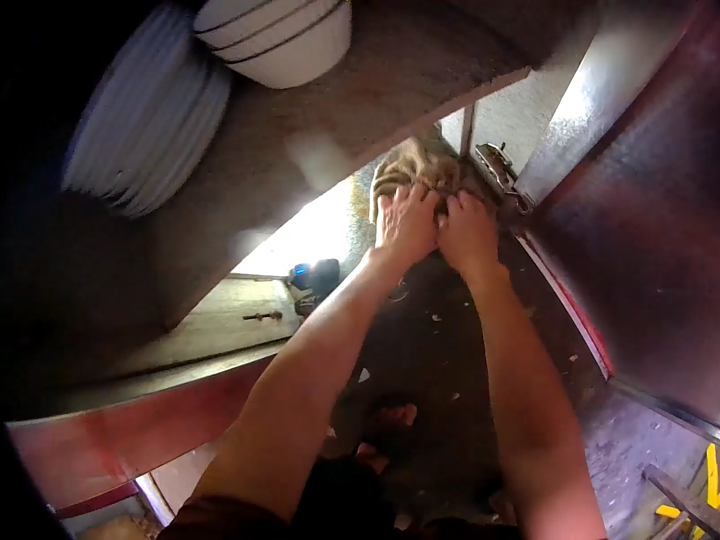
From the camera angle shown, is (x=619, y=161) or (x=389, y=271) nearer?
(x=619, y=161)

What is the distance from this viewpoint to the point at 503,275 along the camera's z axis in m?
0.300

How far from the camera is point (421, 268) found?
1.913ft

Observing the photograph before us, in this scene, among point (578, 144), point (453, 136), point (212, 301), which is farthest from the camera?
point (453, 136)

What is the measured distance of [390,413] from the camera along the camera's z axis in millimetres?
533

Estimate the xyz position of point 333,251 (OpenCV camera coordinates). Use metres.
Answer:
(-0.050, -0.035, 0.526)

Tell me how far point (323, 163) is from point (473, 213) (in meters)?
0.268

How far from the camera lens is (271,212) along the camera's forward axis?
0.618 feet

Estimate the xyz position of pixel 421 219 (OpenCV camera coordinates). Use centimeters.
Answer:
(8.5, -7.1, 37.7)

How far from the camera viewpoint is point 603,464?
0.360 meters

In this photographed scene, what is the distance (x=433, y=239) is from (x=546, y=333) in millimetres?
362

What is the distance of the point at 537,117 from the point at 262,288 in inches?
17.20

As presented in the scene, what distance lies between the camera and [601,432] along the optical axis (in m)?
0.388

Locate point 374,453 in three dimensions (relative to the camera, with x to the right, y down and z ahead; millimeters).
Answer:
(17, 387, 489)

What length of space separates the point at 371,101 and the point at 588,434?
2.572ft

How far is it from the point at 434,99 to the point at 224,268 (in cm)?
20.0

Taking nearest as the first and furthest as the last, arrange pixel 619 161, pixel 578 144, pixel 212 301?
pixel 619 161 → pixel 578 144 → pixel 212 301

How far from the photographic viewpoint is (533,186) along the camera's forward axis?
0.260 meters

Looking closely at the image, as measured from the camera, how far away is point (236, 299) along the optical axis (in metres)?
0.351

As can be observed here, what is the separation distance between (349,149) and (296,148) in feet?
0.133

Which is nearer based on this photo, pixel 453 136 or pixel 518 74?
pixel 518 74

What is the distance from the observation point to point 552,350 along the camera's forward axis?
1.549 ft

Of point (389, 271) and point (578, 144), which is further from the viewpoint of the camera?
point (389, 271)
